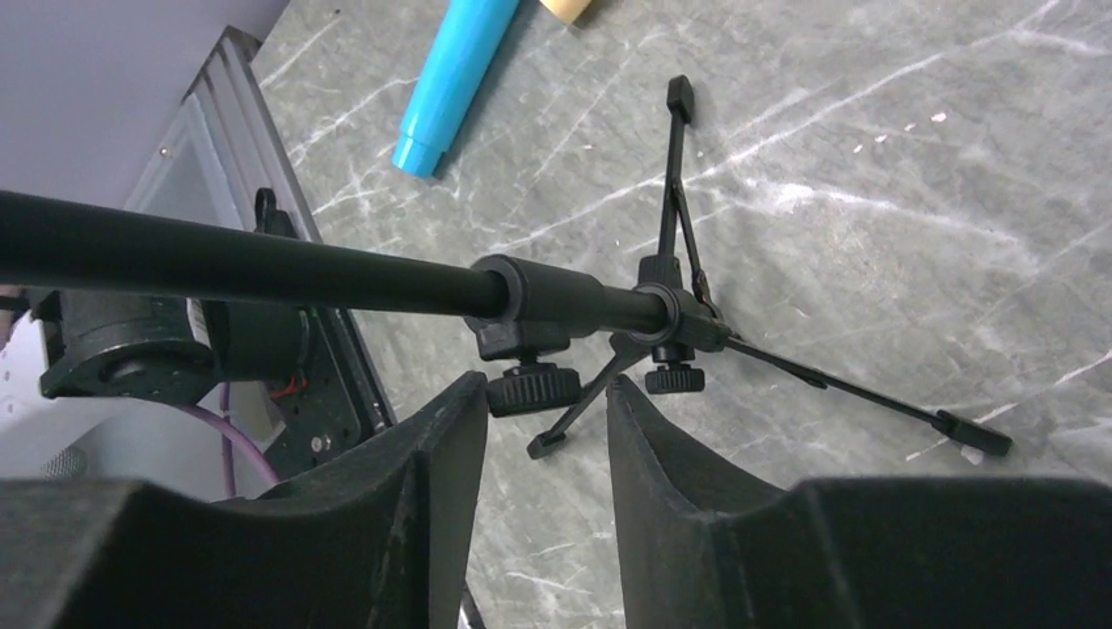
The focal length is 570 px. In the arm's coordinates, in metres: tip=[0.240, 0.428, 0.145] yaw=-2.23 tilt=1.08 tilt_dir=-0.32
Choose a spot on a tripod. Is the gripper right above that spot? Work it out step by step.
Tripod: pixel (75, 245)
Going straight down, the gripper lands at: (710, 380)
Error right in the picture ≈ 0.001 m
Error up in the picture ≈ 0.017 m
Picture right, in the arm's axes = (cos(yaw), sin(yaw)) = (cos(-2.23), sin(-2.23)) = (-0.612, -0.790)
Picture up, in the arm's axes = (-sin(yaw), cos(yaw)) = (0.790, -0.612)
Move = error right × picture right + error up × picture up = 0.001 × (-0.612, -0.790) + 0.017 × (0.790, -0.612) = (0.013, -0.011) m
Target = tip + move = (0.240, 0.428) + (0.013, -0.011) = (0.253, 0.417) m
Length of the move = √(0.013² + (-0.011)²) = 0.017 m
Lined up (within 0.02 m)? 0.017 < 0.02, so yes
